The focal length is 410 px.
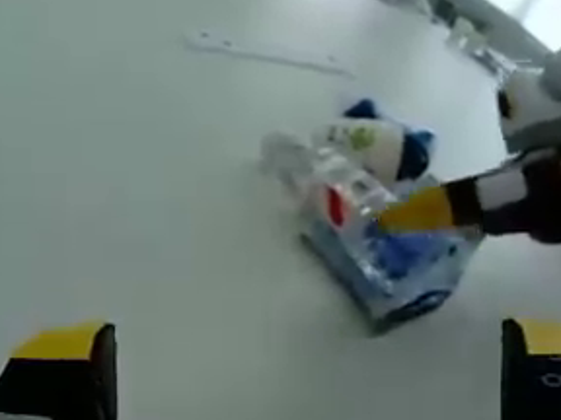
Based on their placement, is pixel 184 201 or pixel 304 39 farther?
pixel 304 39

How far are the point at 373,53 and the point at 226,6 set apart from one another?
309mm

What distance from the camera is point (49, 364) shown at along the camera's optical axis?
82 millimetres

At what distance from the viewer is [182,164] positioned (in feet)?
1.107

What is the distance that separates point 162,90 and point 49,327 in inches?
10.64

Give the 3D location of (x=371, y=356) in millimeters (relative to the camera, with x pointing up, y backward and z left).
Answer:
(-109, -285, -65)

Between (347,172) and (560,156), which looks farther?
(347,172)

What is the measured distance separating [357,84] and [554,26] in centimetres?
228.1

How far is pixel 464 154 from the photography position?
61.2cm

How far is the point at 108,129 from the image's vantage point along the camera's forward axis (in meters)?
0.326

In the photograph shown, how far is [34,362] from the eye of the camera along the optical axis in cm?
8.2

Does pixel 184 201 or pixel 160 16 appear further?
pixel 160 16

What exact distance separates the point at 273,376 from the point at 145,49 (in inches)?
14.74

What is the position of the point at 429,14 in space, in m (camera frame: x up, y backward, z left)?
(1.037, -1.950, -0.809)

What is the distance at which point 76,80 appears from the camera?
0.347 metres

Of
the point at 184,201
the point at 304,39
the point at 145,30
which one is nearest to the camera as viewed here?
the point at 184,201

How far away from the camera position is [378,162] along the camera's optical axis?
1.185ft

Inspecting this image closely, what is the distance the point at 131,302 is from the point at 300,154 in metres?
0.190

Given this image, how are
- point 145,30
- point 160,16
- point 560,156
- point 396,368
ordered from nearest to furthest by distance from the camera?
point 560,156 → point 396,368 → point 145,30 → point 160,16

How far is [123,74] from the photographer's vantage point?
0.383m

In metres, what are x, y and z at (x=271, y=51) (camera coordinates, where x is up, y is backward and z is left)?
(0.228, -0.567, 0.013)

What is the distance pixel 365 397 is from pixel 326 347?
4.5 cm

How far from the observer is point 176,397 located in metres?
0.211
